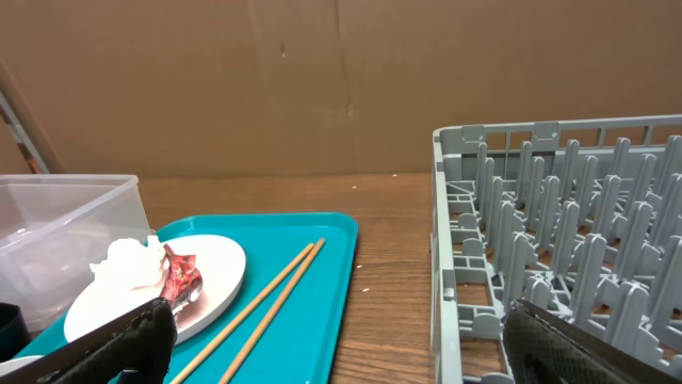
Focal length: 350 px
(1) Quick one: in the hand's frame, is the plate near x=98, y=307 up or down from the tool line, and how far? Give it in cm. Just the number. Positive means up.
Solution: -20.3
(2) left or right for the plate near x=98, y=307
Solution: left
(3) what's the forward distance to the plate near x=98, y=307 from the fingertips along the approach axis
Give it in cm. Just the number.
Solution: 21.6
